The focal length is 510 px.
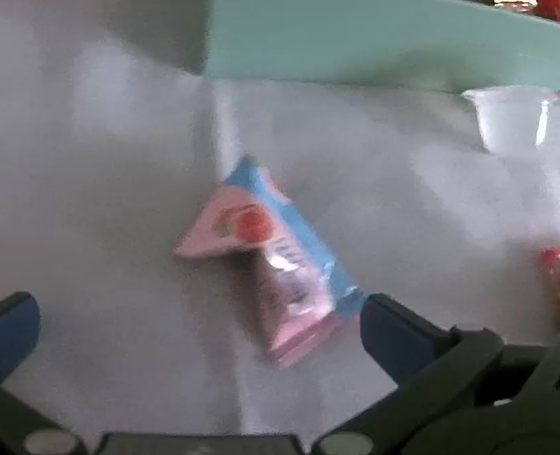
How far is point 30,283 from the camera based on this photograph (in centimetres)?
15.5

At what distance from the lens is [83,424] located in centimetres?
14.4

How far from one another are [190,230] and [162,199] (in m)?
0.016

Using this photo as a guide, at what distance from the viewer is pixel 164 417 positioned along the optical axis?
15.1cm

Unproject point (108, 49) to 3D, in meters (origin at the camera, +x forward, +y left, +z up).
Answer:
(0.195, 0.072, 0.075)

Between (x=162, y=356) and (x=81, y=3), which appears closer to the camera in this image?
(x=162, y=356)

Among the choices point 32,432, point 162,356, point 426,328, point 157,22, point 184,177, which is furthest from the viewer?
point 157,22

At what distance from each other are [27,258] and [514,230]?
0.200 metres

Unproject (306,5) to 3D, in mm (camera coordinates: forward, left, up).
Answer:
(170, -12, 79)

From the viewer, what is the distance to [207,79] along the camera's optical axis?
0.660ft

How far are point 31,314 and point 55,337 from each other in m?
0.035

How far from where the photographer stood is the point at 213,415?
15.5 cm

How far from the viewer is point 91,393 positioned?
148 millimetres

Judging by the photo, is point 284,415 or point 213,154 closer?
point 284,415

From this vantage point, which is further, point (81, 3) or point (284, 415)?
point (81, 3)

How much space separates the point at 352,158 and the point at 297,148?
24 mm

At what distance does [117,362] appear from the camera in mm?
154

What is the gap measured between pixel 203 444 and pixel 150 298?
106 mm

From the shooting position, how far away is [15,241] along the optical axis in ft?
0.521

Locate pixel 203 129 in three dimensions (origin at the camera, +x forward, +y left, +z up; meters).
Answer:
(0.192, 0.029, 0.038)

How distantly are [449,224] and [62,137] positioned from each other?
16.0 centimetres

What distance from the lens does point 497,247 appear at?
0.673 feet

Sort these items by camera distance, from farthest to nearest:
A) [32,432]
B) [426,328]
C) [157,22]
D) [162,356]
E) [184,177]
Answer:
[157,22], [184,177], [162,356], [426,328], [32,432]
